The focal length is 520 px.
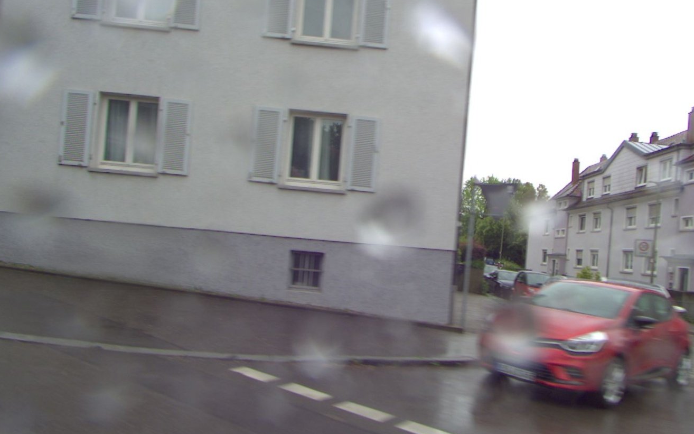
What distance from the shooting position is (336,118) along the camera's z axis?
10680 mm

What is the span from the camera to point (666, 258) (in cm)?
2683

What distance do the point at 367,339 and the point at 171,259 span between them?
4.14m

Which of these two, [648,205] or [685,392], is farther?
[648,205]

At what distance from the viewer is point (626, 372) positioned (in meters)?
6.07

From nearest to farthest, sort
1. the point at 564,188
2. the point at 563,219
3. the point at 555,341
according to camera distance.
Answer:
the point at 555,341 → the point at 563,219 → the point at 564,188

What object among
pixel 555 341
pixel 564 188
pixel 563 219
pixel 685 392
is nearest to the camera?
pixel 555 341

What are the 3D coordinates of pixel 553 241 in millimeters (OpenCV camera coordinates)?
(18819, 2153, 45999)

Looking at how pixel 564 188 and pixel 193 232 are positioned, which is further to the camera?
pixel 564 188

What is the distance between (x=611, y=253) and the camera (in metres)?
34.7

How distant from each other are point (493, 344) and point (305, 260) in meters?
5.06

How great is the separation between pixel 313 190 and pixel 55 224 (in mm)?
5076

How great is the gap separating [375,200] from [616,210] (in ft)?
98.7

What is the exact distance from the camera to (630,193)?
110 ft

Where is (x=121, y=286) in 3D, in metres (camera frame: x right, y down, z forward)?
(-4.16, 1.25, 9.98)

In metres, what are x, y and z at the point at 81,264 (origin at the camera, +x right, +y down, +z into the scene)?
(-5.23, 0.93, 10.74)

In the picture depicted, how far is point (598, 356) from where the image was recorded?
220 inches

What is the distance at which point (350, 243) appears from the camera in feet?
34.1

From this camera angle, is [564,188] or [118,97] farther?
[564,188]

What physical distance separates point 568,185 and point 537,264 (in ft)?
28.4

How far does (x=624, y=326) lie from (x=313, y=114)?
691 centimetres

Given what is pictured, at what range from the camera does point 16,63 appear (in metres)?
10.8

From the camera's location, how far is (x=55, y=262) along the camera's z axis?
1061cm
